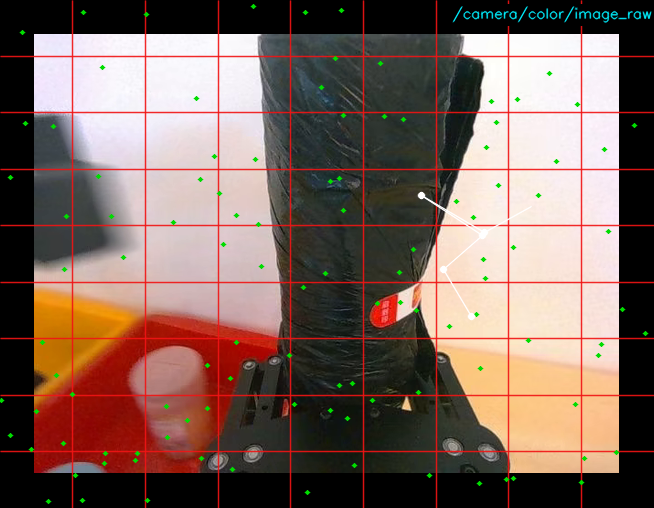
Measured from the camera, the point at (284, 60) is 0.073 metres away.
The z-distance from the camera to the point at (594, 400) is 0.272 metres.
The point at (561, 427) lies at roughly 0.290 metres from the camera.
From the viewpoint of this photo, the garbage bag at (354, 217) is 0.084 metres away.
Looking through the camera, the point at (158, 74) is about 0.250 metres away.
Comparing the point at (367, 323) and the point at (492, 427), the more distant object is the point at (492, 427).
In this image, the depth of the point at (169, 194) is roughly 0.303 metres.
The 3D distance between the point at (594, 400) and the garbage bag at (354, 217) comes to 0.298 metres.
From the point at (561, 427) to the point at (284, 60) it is 0.346 metres.
